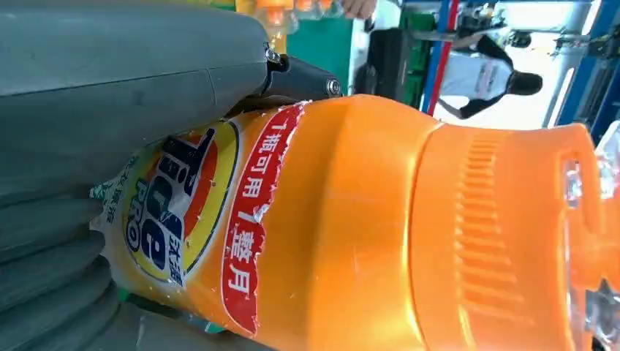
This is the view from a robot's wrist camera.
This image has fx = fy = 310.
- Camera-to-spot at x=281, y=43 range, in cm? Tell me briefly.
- 49.3 cm or so.
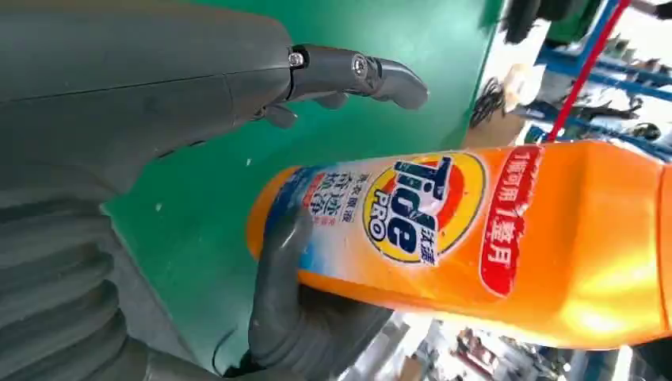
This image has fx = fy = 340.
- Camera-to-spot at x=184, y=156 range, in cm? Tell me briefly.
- 29.2 cm or so.
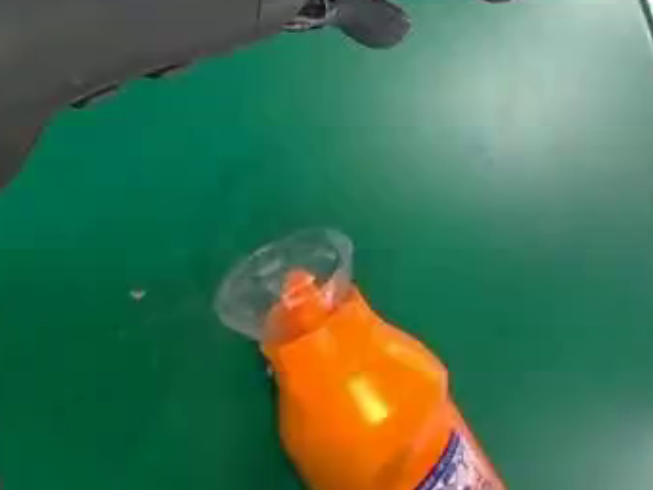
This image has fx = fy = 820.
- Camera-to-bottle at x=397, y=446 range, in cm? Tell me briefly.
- 37.0 cm or so.
